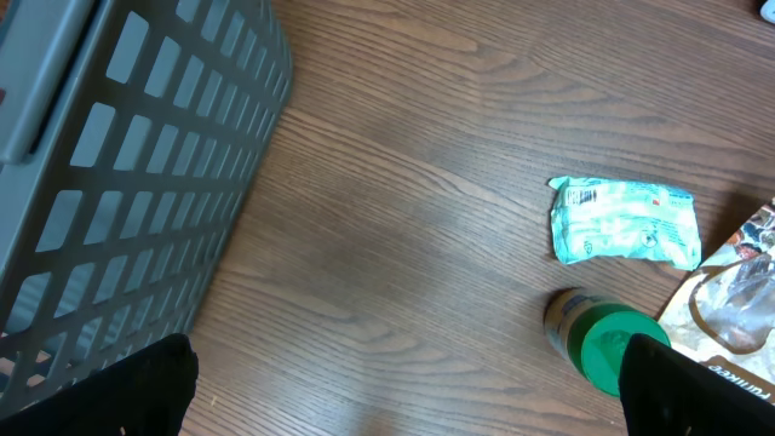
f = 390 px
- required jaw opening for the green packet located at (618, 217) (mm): 66
